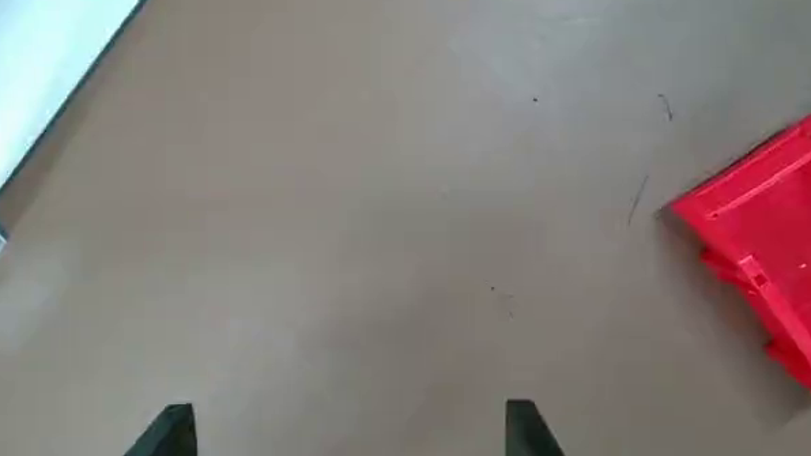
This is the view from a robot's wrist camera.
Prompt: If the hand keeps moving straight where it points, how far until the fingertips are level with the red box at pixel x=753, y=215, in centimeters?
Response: It's 22.8 centimeters.

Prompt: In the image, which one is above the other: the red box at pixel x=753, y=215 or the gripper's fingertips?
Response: The red box at pixel x=753, y=215 appears above the gripper's fingertips in the image.

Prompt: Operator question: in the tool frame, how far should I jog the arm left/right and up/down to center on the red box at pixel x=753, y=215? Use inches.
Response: It's 10.8 inches to the right and 1.3 inches up.

